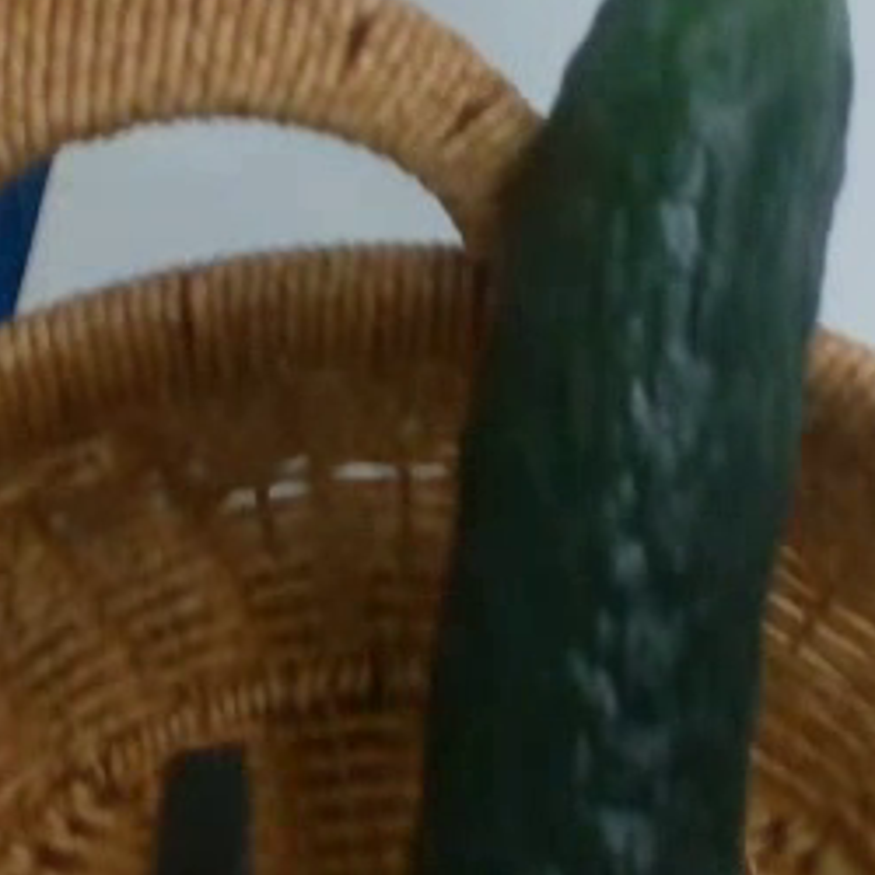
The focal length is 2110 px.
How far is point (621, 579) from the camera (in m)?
0.23
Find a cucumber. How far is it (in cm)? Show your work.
Position in the image: (638, 400)
Edges: (459, 476), (785, 520)
Apparent size = sqrt((785 - 459)^2 + (520 - 476)^2) = 329 px
Real size ≈ 3.7 cm
Distance from the camera = focal length * real size / apparent size = 2110 * 3.7 / 329 = 23.7 cm
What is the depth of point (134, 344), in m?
0.29
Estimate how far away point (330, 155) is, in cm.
39.8
